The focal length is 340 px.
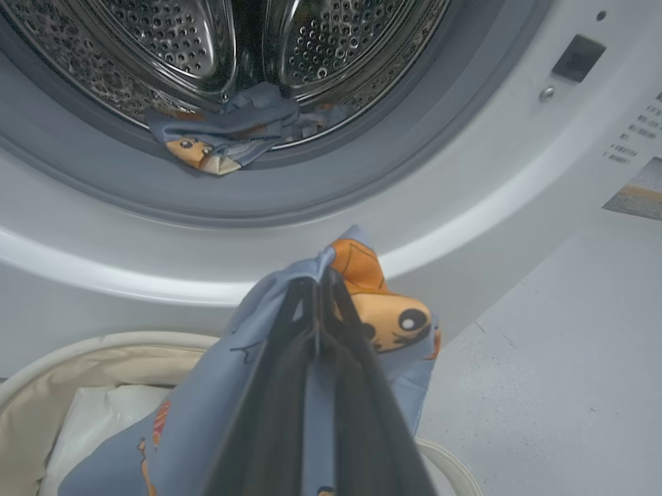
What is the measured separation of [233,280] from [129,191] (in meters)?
0.117

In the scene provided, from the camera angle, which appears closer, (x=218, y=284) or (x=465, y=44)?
(x=465, y=44)

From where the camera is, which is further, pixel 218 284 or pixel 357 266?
pixel 218 284

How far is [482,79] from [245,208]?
0.179 meters

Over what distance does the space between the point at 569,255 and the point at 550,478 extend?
2.153 feet

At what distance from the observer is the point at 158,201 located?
24.4 centimetres

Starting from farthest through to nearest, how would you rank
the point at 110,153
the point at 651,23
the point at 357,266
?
the point at 110,153 → the point at 651,23 → the point at 357,266

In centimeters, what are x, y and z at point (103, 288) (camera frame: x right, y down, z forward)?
(-18.8, 3.4, 27.5)

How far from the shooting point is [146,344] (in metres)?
0.306

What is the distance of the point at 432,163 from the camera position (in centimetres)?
24.1

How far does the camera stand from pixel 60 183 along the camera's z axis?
0.216 meters

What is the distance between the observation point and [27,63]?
212 millimetres

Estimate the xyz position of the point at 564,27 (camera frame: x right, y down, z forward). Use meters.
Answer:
(0.127, -0.120, 0.176)

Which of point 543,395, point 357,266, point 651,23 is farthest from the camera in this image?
point 543,395

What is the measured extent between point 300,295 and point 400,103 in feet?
0.633

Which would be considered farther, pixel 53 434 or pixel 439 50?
pixel 53 434

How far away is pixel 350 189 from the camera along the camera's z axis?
24.7 centimetres

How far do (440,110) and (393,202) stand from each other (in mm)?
80

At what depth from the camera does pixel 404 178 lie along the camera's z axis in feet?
0.816

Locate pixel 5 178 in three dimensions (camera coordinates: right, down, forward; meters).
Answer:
(-0.211, -0.045, 0.207)

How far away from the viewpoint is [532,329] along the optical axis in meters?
0.739

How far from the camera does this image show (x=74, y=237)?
0.252 metres

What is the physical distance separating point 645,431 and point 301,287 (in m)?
0.889
